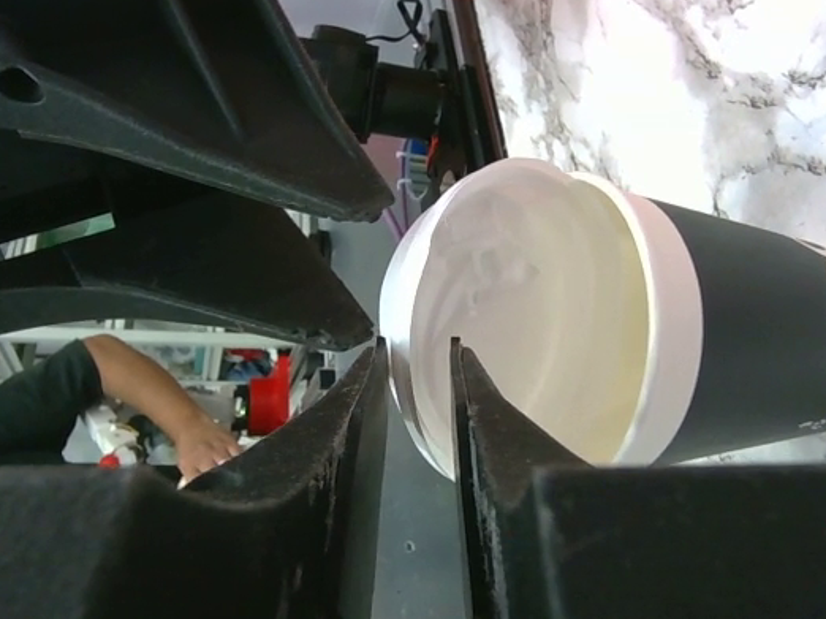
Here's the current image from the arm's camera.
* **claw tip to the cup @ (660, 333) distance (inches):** 2.2
